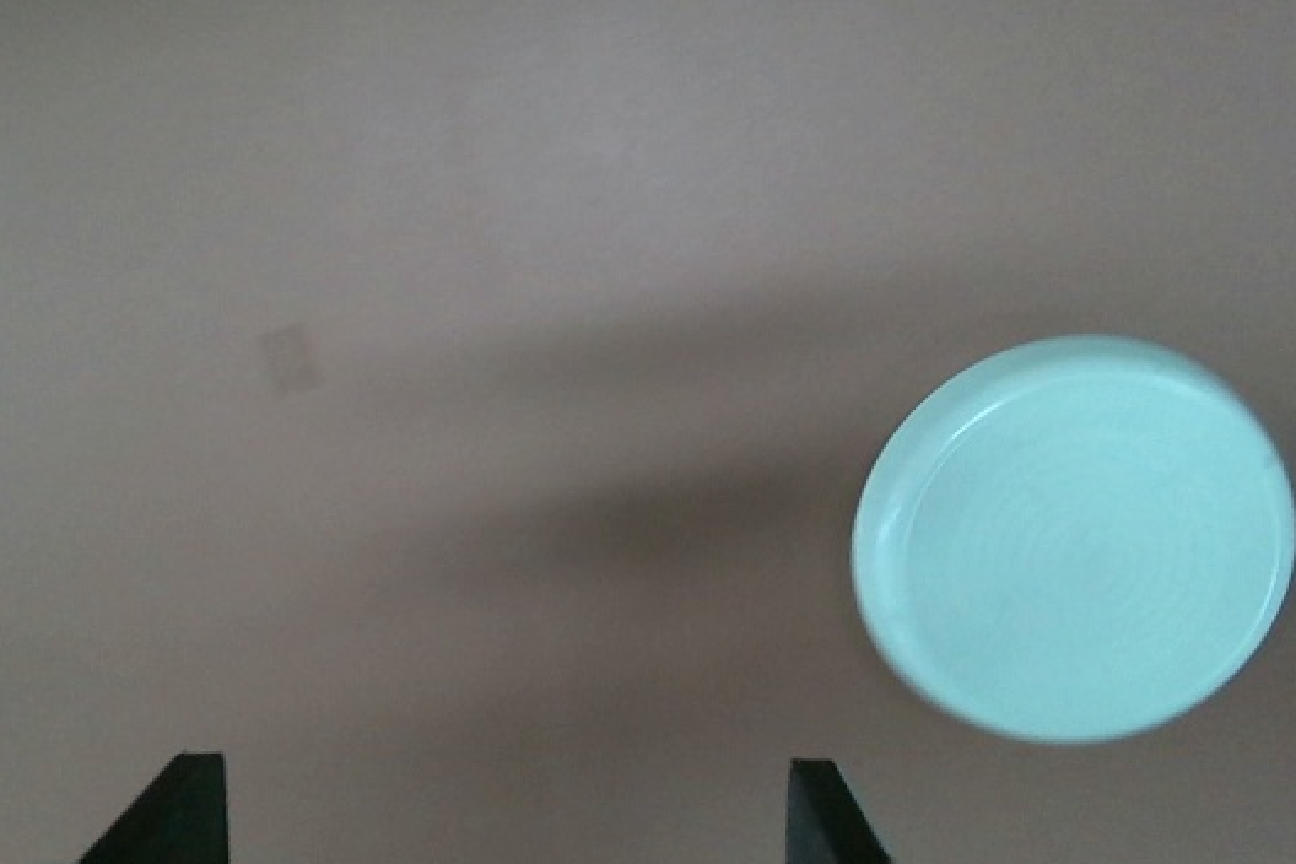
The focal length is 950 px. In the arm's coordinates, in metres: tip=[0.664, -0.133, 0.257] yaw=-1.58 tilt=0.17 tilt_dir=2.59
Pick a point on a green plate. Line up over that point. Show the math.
Green plate: pixel (1073, 536)
Where the gripper would land: (602, 410)
Offset right in the picture ≈ 0.208 m
Offset up in the picture ≈ -0.051 m
Picture right, in the arm's axes = (cos(yaw), sin(yaw)) = (cos(-1.58), sin(-1.58)) = (-0.009, -1.000)
Picture up, in the arm's axes = (-sin(yaw), cos(yaw)) = (1.000, -0.009)
Move = offset right × picture right + offset up × picture up = 0.208 × (-0.009, -1.000) + (-0.051) × (1.000, -0.009) = (-0.053, -0.208) m
New position = tip + move = (0.664, -0.133) + (-0.053, -0.208) = (0.611, -0.341) m
Length of the move = √((-0.053)² + (-0.208)²) = 0.215 m
Lined up already (within 0.02 m)? 0.215 ≥ 0.02, so no
